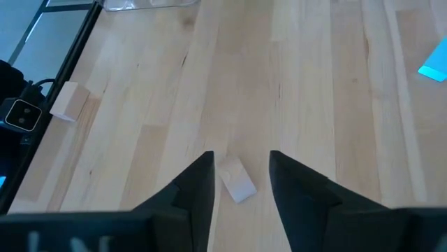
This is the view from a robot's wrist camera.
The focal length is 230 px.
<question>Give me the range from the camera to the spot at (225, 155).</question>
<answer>Approx. 12.6 inches</answer>
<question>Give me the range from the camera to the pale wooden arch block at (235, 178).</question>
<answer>Approx. 10.9 inches</answer>
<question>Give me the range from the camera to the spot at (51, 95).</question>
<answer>Approx. 16.7 inches</answer>
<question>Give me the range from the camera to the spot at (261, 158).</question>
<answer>Approx. 12.1 inches</answer>
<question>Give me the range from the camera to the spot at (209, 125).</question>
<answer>Approx. 13.5 inches</answer>
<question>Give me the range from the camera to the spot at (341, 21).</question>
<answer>Approx. 14.5 inches</answer>
